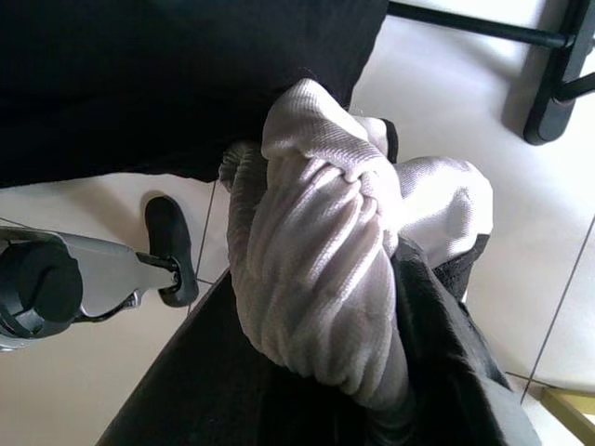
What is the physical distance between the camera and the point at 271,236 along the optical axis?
0.062 meters

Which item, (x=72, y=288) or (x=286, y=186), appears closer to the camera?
(x=286, y=186)

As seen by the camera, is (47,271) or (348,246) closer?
(348,246)

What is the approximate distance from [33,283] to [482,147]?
0.578 metres

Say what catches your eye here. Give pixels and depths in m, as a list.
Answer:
- bunched white cloth (316, 259): 0.058 m

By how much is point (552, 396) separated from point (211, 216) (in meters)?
0.640

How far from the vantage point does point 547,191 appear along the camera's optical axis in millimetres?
558

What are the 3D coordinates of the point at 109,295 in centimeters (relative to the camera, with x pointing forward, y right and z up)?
(42.8, -21.9, -9.0)

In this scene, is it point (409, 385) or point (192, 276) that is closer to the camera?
point (409, 385)

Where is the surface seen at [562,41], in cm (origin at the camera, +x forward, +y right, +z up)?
(50.1, 36.0, 23.9)

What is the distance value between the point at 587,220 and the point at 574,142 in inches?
4.84

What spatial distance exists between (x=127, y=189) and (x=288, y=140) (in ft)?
2.135

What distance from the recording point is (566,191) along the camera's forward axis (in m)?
0.554

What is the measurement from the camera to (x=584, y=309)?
597 millimetres

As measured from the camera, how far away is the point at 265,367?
6.2 cm

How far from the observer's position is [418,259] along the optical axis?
0.241 ft

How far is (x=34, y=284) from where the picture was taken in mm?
316

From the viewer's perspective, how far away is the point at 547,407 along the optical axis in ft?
2.005
